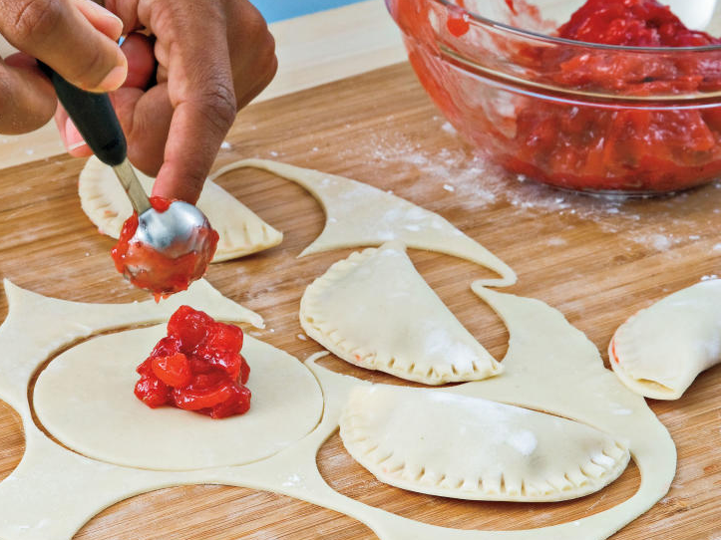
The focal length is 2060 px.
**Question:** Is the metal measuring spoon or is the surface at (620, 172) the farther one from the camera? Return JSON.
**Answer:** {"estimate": "surface at (620, 172)"}

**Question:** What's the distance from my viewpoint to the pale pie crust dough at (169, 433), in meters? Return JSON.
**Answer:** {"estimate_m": 0.712}

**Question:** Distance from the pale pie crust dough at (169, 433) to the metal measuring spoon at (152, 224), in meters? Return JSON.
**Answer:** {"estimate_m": 0.074}

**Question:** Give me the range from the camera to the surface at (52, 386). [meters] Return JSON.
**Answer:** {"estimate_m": 0.733}

